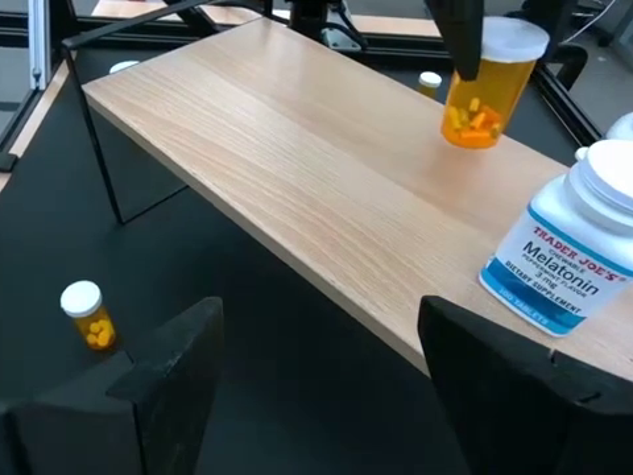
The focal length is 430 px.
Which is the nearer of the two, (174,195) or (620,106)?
(174,195)

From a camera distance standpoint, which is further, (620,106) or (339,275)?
(620,106)

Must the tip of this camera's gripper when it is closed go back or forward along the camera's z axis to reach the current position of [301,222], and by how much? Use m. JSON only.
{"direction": "forward", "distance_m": 0.133}

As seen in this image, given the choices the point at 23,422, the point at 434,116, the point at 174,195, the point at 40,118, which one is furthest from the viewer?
the point at 40,118

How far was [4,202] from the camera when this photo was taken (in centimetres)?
40.3

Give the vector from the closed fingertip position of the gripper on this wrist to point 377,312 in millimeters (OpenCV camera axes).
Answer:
(29, 17, 102)

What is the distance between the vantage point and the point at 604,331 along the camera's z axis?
22.3 centimetres

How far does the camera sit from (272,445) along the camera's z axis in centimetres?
29.8

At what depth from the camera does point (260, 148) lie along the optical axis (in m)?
0.281

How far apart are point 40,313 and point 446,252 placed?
0.319 metres

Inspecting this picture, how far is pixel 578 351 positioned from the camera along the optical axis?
0.699 ft

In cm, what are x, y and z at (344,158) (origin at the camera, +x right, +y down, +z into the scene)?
(1.8, -5.2, 28.5)

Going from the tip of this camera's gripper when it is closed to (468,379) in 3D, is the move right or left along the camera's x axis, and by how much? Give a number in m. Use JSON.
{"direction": "right", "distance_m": 0.029}

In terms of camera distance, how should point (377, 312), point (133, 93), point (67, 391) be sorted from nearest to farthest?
point (67, 391), point (377, 312), point (133, 93)

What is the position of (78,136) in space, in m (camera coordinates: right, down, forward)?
(-0.283, -0.120, 0.483)

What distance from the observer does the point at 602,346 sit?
0.216 metres

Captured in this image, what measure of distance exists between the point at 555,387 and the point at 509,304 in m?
0.168

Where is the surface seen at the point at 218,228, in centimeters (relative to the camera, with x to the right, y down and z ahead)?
(-9.9, -0.9, 42.2)

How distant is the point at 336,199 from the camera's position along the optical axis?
0.849 feet

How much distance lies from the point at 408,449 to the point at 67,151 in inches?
17.97

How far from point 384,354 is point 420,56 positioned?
1.677 ft

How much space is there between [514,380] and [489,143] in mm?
247

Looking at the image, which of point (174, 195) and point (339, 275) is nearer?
point (339, 275)

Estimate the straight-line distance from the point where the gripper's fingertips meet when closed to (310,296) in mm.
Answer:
279

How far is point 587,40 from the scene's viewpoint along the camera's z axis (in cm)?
288.7

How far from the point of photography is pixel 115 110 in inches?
11.33

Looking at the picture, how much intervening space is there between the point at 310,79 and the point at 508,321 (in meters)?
0.233
